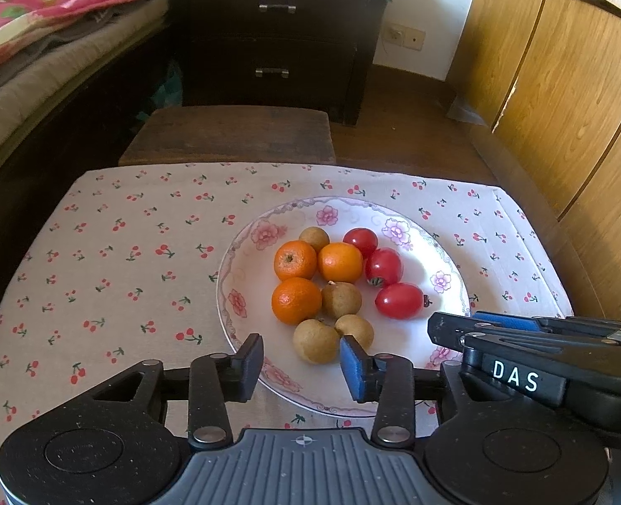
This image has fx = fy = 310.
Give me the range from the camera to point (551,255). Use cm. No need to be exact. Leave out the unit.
65
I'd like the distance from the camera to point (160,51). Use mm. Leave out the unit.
585
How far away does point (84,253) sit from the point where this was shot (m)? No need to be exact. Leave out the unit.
0.24
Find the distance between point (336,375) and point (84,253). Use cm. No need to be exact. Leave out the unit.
25
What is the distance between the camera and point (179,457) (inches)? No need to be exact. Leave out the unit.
2
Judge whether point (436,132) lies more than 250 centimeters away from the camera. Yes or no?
No.
